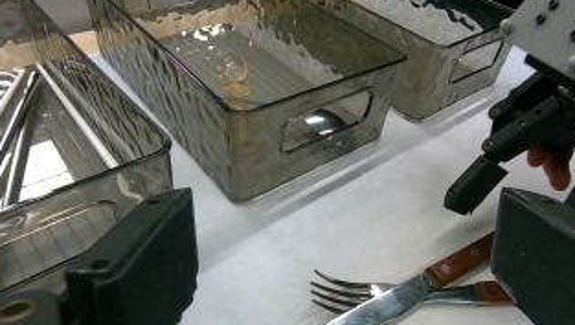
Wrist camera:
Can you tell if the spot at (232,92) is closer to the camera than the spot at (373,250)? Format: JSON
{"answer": false}
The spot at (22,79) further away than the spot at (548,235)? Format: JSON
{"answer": true}
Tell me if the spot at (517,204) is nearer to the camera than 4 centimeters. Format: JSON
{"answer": false}
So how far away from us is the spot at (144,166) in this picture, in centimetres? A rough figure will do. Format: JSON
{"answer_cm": 19}
